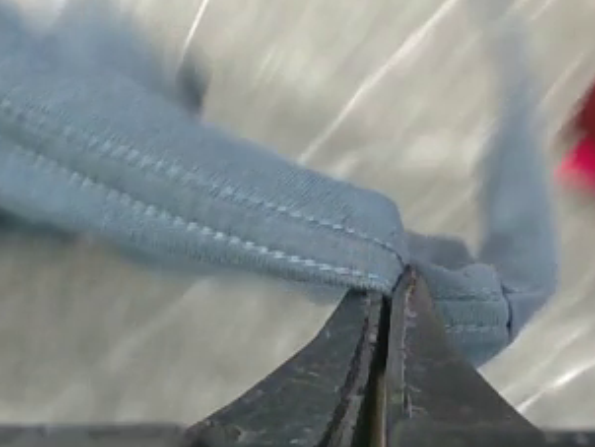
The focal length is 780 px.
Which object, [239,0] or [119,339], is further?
[239,0]

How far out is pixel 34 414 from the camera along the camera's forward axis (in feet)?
1.789

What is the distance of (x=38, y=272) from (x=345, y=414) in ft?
1.727

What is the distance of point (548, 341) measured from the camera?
54.3 cm

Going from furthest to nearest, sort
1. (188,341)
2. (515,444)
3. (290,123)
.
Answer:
(290,123)
(188,341)
(515,444)

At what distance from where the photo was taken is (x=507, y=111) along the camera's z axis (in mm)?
603

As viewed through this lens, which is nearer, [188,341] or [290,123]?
[188,341]

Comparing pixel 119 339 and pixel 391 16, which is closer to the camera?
pixel 119 339

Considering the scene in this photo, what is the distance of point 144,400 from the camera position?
21.45 inches

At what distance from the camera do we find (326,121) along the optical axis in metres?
0.608

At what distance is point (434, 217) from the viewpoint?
578mm

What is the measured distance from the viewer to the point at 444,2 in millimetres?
641

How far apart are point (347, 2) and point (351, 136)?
0.124 m

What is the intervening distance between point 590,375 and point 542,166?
16.1 cm

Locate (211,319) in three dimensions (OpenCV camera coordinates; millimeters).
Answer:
(-58, 67, 561)

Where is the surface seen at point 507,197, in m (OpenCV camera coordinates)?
(0.159, -0.019, 0.570)

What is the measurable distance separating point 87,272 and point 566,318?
0.345 m

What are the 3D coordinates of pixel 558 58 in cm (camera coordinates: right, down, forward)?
(21.8, -13.9, 62.0)

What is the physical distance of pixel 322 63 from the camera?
0.624 m

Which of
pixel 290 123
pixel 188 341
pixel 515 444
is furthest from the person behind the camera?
pixel 290 123

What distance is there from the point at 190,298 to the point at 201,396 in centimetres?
6.9

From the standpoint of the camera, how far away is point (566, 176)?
0.584 metres

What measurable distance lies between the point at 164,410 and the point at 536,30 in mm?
418
